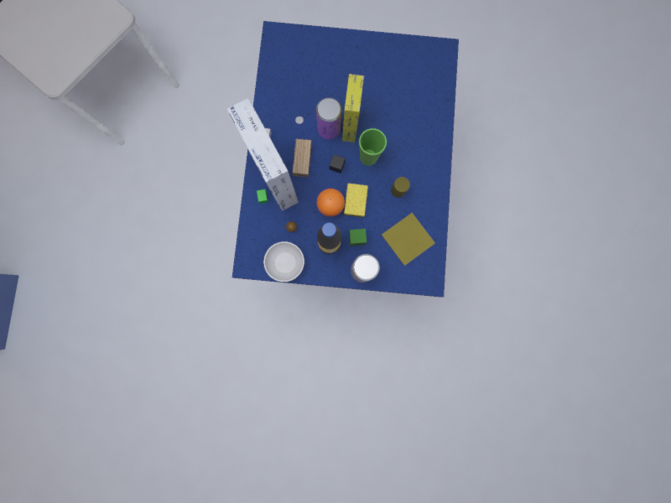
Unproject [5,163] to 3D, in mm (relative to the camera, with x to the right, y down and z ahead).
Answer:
(-1556, -413, 1832)

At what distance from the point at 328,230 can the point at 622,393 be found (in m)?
1.720

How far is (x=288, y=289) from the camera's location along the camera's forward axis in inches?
70.04

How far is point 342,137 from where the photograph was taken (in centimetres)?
109.2

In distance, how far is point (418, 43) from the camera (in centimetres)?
115.8

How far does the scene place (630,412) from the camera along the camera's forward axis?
1.734 metres

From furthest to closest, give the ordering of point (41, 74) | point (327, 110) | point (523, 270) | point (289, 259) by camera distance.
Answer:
point (523, 270) → point (41, 74) → point (289, 259) → point (327, 110)

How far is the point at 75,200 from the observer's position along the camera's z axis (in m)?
1.815

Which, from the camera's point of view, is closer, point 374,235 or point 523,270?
point 374,235

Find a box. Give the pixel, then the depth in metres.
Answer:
(263, 152), 0.827 metres

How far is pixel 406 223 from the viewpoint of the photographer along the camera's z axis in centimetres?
108.8

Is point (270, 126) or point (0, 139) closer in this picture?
point (270, 126)

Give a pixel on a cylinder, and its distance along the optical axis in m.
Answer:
[400,187], 1.043 m

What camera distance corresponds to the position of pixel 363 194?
1076 mm

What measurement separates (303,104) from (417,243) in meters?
0.520

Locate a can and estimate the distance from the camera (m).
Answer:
(329, 118), 0.999 m

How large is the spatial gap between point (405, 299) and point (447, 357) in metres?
0.318

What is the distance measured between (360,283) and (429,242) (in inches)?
8.81

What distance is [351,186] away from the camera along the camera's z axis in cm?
107.8

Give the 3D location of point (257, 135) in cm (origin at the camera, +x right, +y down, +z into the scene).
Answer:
(-16.8, -24.8, 83.1)

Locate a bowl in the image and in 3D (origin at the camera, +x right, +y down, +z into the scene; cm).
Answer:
(283, 261), at (-14.2, 2.9, 107.2)
